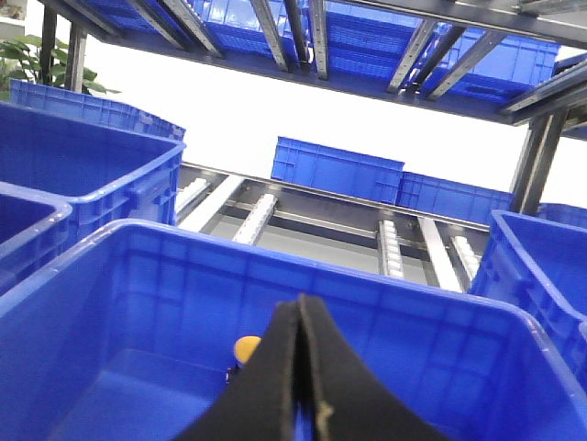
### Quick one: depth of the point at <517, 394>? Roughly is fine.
40 cm.

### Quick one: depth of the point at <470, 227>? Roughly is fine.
100 cm.

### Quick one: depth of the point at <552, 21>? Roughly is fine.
98 cm.

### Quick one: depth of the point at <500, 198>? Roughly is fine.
151 cm.

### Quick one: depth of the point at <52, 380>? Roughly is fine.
38 cm.

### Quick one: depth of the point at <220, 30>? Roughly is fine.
148 cm.

